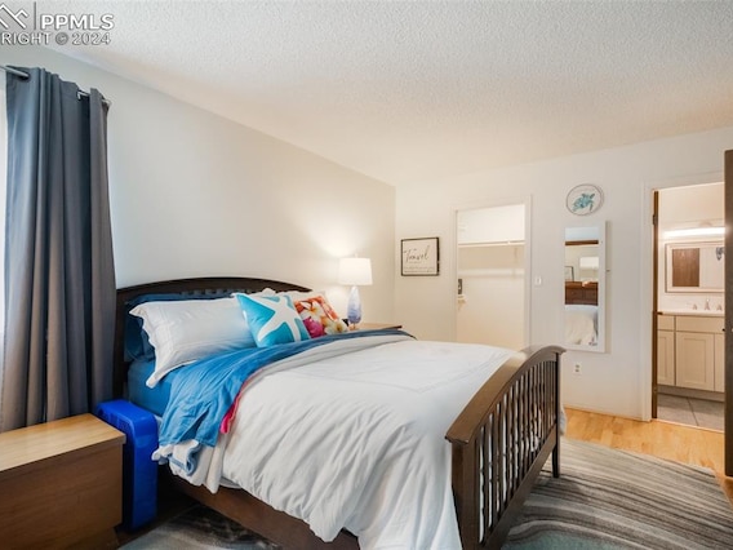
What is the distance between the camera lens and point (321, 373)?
1737mm

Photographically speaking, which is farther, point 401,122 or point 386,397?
point 401,122

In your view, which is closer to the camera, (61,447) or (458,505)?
(458,505)

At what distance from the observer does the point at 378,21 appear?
5.99 ft

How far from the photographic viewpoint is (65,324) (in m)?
1.91

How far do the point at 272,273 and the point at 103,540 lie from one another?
6.71 ft

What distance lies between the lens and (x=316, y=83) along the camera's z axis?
2.39 meters

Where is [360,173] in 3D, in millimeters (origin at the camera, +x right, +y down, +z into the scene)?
(-65, -1150, 4347)

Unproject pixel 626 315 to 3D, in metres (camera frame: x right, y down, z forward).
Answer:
(2.35, 0.37, 3.47)

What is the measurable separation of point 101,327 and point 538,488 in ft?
8.52

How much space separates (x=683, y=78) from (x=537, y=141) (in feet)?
3.69

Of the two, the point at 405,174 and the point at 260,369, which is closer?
the point at 260,369

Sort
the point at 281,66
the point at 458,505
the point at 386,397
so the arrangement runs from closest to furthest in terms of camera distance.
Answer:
1. the point at 458,505
2. the point at 386,397
3. the point at 281,66

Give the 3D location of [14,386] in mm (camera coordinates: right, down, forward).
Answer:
(-1651, 524, 1795)

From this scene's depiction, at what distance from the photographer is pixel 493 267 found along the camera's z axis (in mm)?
5119

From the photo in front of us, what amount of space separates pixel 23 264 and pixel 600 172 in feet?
14.2

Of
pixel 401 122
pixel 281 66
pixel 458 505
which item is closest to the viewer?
pixel 458 505

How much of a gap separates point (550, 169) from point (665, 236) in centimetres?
191

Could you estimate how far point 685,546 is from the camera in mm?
1738

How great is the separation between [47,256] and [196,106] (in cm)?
144

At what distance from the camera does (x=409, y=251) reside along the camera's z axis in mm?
4799

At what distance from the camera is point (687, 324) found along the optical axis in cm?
400

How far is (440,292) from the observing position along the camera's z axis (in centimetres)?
457
